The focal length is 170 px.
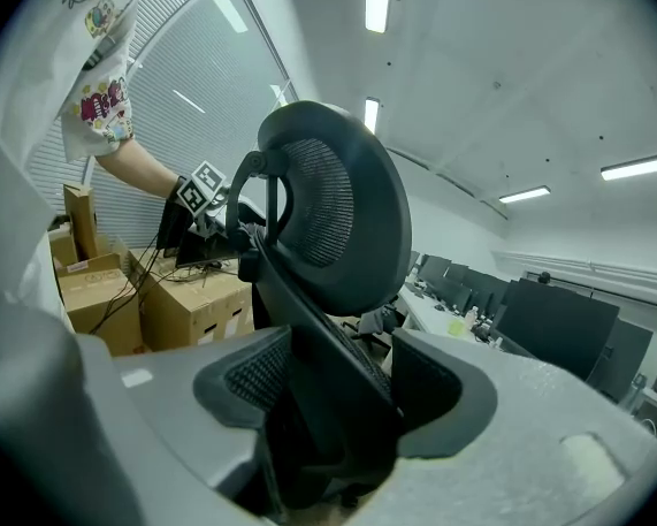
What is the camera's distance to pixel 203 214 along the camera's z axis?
1.051 feet

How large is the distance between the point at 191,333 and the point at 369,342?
1.467m

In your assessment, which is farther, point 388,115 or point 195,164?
point 388,115

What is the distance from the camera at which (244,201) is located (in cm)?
39.5

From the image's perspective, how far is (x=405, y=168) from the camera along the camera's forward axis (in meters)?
3.458

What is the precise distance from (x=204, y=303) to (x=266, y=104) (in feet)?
5.400

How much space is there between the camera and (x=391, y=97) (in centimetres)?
194.9

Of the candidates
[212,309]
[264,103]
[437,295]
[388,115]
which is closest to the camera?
[212,309]

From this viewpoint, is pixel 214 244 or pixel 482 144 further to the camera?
pixel 482 144

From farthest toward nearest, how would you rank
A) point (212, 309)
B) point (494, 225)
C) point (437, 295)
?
point (494, 225) > point (437, 295) > point (212, 309)

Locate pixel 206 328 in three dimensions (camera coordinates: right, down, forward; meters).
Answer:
(-0.596, 0.329, 0.753)

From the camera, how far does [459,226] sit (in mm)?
3416

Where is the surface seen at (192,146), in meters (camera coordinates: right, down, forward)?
(-0.928, -0.745, 0.860)

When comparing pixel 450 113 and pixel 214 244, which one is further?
pixel 450 113

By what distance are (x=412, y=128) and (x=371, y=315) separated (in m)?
3.336

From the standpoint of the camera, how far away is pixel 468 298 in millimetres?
1241

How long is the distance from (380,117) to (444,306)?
132.63 inches

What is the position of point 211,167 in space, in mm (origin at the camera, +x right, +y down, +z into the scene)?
(-258, -199, 308)

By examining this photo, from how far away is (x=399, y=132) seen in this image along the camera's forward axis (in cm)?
274.2

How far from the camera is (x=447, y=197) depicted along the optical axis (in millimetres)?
3393

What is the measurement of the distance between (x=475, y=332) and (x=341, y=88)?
146.34 inches

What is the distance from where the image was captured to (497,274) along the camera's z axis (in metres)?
3.311

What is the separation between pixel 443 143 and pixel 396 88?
139.1cm
